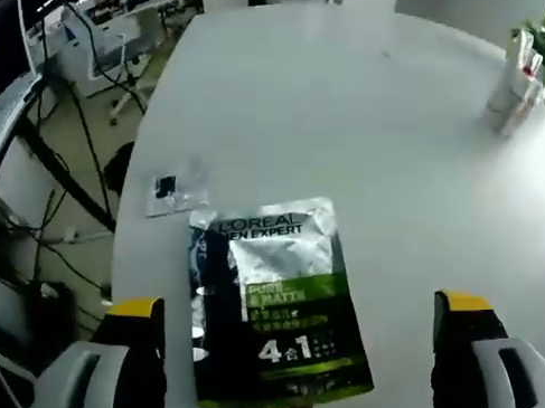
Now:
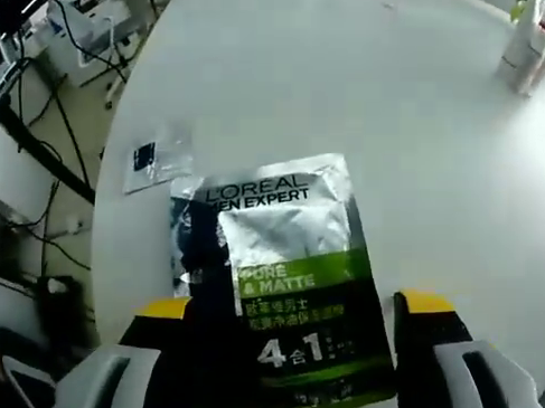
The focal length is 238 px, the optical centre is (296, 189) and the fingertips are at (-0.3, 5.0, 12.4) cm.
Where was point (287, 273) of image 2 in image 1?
[284, 289]
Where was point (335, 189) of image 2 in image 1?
[323, 226]
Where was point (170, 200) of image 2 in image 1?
[189, 228]
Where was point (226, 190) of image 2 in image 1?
[236, 223]
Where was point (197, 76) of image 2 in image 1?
[211, 118]
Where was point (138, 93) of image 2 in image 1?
[156, 126]
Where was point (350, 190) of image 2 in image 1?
[335, 227]
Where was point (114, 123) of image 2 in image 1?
[134, 151]
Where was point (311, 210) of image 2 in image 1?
[303, 242]
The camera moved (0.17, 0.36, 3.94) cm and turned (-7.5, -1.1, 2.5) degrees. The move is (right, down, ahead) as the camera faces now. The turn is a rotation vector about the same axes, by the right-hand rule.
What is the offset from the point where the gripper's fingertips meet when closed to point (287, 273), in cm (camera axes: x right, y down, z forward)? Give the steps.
Match in image 1: (284, 289)
Lens distortion: too large to triangulate
Estimated depth ≈ 12.3 cm
Right of the camera ≈ -0.5 cm
Down from the camera ≈ 4.6 cm
From the fingertips = (right, down, depth) - fingertips = (-0.5, 4.6, 12.3) - (-0.3, 5.0, 12.4) = (-0.2, -0.4, -0.1) cm
Is that point where the fingertips would close? yes
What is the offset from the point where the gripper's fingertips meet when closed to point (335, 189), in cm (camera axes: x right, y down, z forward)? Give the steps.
Match in image 1: (323, 226)
Lens distortion: small
With the camera's turn undone = (323, 226) rotated by (7.5, 1.1, -2.5) degrees = (328, 193)
Parallax in x = 328 - 335 = -7 px, too small to triangulate
Estimated depth ≈ 14.7 cm
Right of the camera = (x - centre x) · depth / focal length = (335 - 296) · 14.7 / 238 = 2.4 cm
Down from the camera = (y - centre y) · depth / focal length = (189 - 189) · 14.7 / 238 = 0.0 cm
From the fingertips = (right, down, depth) - fingertips = (2.4, 0.0, 14.7) - (-0.3, 5.0, 12.4) = (2.7, -5.0, 2.3) cm
Is that point where the fingertips would close? no
